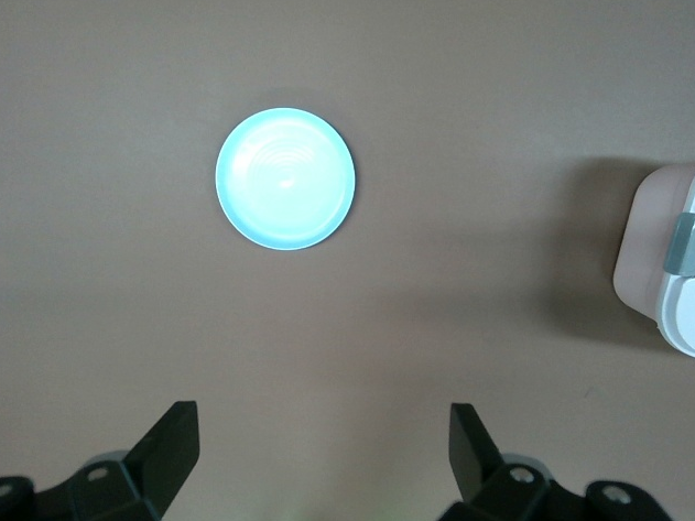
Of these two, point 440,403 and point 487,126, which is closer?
point 487,126

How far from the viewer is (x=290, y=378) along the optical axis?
0.631 meters

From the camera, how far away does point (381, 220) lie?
587mm

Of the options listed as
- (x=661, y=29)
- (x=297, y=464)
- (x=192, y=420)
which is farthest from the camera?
(x=297, y=464)

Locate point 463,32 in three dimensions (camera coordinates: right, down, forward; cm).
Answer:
(14.7, -29.0, 54.2)

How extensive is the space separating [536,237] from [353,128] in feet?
0.957

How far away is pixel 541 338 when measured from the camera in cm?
60.9

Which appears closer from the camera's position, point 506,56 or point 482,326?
point 506,56

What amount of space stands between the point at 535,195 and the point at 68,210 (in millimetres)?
646

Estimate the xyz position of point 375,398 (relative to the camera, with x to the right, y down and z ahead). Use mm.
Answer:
(41, 205, 633)

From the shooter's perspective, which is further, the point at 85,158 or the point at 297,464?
the point at 297,464

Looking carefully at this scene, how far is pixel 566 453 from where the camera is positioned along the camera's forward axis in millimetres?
640

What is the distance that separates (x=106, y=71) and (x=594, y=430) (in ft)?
2.814

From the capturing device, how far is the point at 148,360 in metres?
0.633

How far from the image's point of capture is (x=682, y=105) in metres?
0.549

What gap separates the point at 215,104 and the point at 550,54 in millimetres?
439

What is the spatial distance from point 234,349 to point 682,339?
55.5 cm

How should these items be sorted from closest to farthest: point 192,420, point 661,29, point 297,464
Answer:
1. point 192,420
2. point 661,29
3. point 297,464

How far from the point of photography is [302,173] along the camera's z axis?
1.877 ft

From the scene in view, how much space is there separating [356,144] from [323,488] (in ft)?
1.715

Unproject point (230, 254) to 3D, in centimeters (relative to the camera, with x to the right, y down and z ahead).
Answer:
(-16.4, -0.8, 60.1)

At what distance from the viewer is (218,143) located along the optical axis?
0.575 metres

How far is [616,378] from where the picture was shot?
2.022 ft
